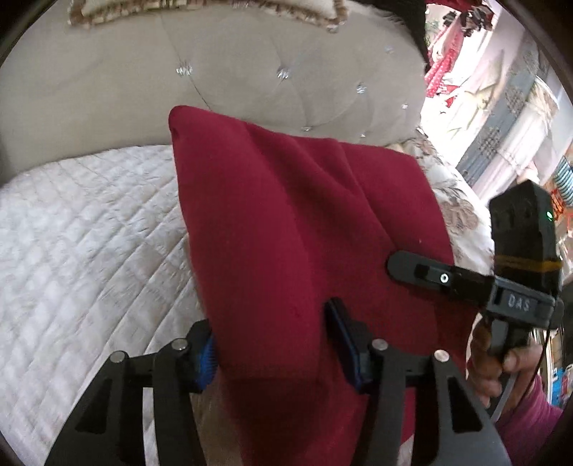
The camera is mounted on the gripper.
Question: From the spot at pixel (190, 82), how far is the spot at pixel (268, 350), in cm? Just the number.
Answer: 35.1

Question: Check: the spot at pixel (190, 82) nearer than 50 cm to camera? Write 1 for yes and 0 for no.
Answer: 1

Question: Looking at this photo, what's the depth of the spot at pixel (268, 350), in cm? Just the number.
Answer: 8.9

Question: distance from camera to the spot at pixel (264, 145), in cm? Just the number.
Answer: 12.8

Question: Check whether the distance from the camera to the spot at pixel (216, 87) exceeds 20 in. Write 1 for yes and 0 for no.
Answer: 0

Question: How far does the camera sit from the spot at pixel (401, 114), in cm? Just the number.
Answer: 41.0

